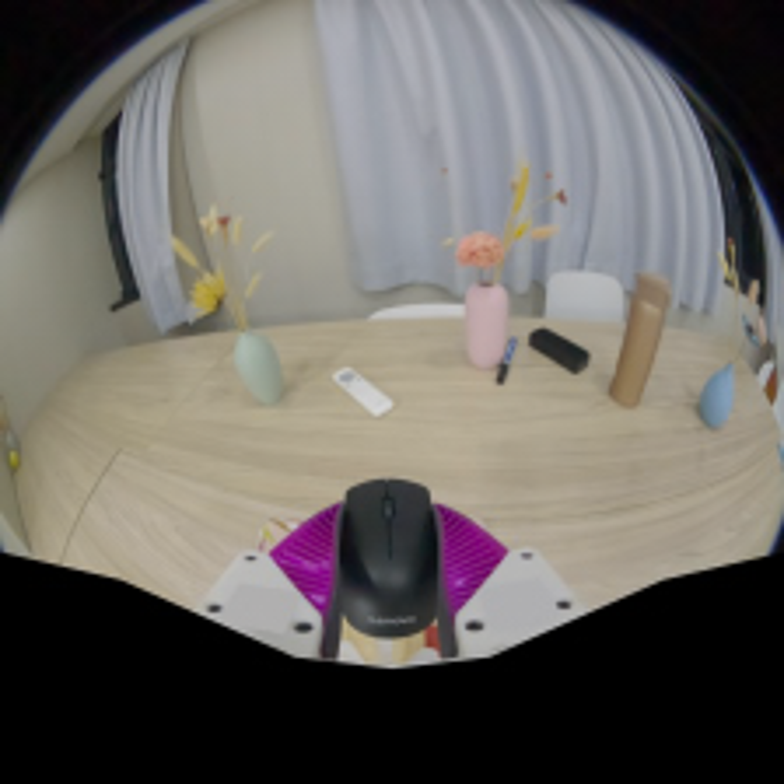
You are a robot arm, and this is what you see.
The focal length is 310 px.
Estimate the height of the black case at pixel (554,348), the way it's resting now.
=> Its top is 3 cm up.
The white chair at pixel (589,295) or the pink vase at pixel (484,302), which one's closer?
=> The pink vase is nearer.
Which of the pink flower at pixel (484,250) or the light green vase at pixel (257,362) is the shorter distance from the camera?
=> Should be the pink flower.
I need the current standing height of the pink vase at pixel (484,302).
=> I'd say 14 cm.
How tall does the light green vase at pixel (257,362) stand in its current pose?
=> I'd say 13 cm.
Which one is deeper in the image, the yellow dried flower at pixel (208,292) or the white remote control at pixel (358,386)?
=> The farther one is the white remote control.
